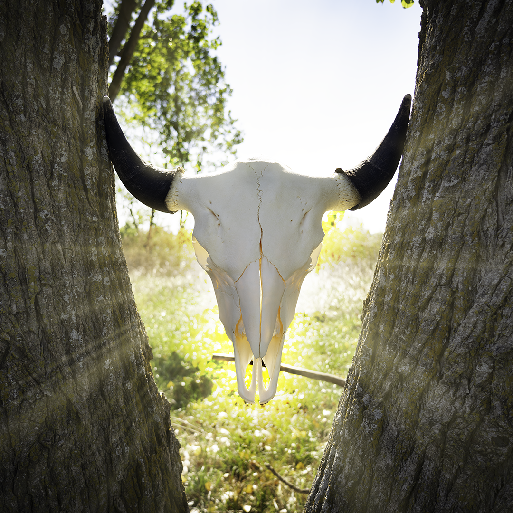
What's the white skull at pixel x=257, y=232's width? Roughly is fine. Say it as you would aloud.
twenty-six inches
Which of these two is further from the camera: the fallen stick at pixel x=294, y=370, the white skull at pixel x=257, y=232?
the fallen stick
